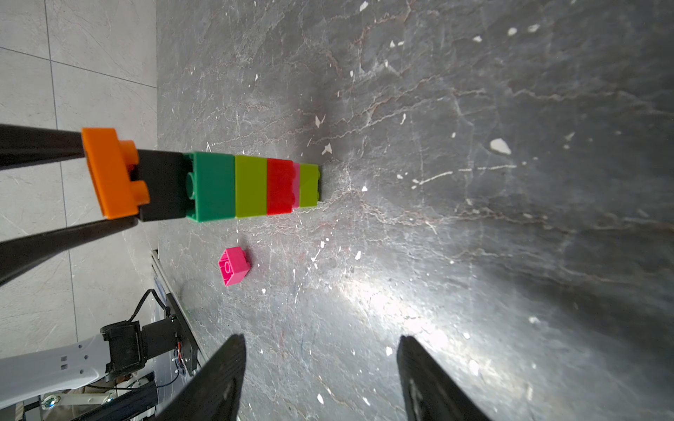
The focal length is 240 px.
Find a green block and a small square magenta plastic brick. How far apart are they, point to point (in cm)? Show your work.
Green block: pixel (251, 165), depth: about 13.4 cm
Small square magenta plastic brick: pixel (232, 264), depth: about 27.3 cm
Offset in the image plane: about 10.3 cm
Depth offset = 27.3 - 13.4 = 13.9 cm
Distance = sqrt(offset in the image plane^2 + depth offset^2) = sqrt(10.3^2 + 13.9^2) = 17.3 cm
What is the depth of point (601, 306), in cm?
9.2
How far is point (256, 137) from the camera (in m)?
0.260
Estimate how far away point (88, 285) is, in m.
0.635
